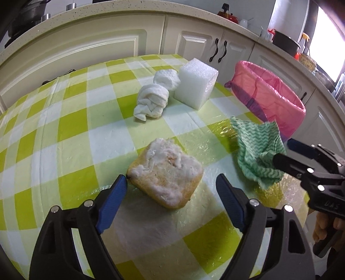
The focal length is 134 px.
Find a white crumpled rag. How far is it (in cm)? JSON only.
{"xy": [153, 101], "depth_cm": 16.9}
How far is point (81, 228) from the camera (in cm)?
4.7
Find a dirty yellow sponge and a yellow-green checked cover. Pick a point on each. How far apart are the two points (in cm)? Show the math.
Dirty yellow sponge: at (166, 174), depth ≈ 11.7 cm
Yellow-green checked cover: at (71, 120), depth ≈ 17.1 cm
Difference across the image ≈ 17.2 cm
Depth difference = 17.1 - 11.7 = 5.4 cm
Total distance = √(difference across the image² + depth difference²) = √(17.2² + 5.4²) = 18.0 cm
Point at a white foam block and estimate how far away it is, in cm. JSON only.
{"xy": [196, 82], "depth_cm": 18.3}
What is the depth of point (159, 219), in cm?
11.8
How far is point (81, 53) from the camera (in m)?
0.262
